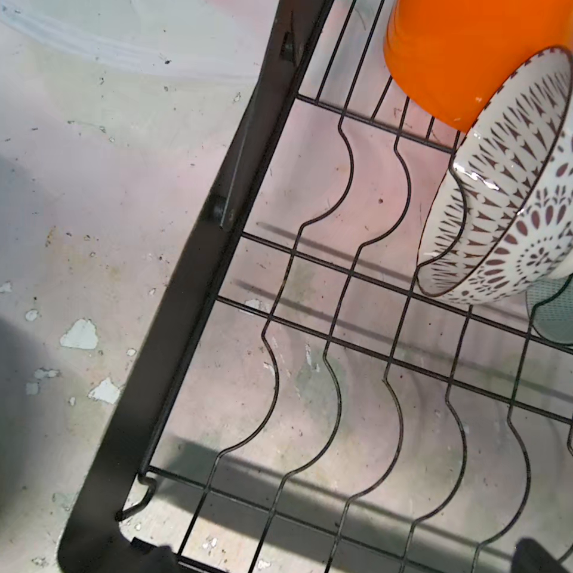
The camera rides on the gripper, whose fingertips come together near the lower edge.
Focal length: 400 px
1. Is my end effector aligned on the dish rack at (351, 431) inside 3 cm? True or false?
False.
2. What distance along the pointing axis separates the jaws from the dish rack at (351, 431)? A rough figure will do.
Something like 0.12 m.
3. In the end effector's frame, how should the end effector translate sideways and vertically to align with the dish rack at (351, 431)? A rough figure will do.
Move 0.01 m to the right and 0.07 m down.
